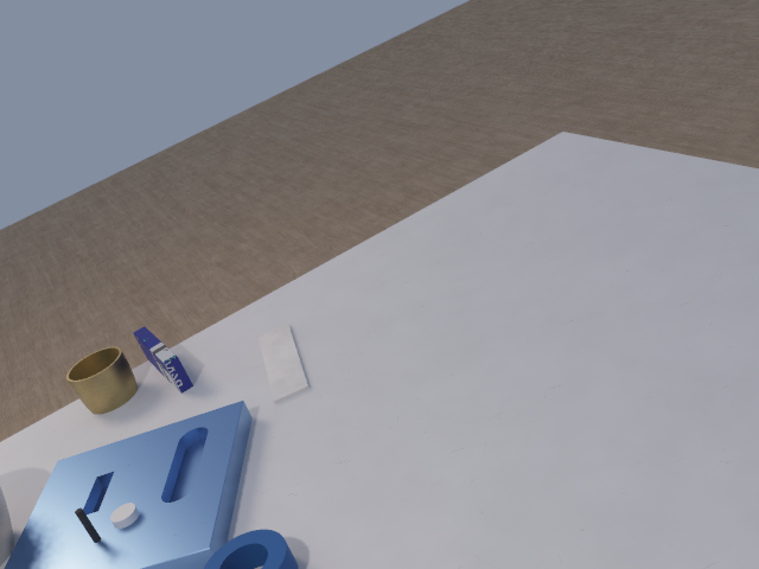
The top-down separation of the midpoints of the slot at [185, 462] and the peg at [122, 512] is 60 millimetres.
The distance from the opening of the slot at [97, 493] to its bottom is 10 millimetres.
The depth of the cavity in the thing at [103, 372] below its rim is 32 millimetres.
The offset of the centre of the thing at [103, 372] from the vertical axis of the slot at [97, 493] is 187 millimetres.
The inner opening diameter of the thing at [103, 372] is 50 millimetres.
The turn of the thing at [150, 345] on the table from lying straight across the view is 59 deg.
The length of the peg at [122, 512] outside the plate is 6 millimetres.
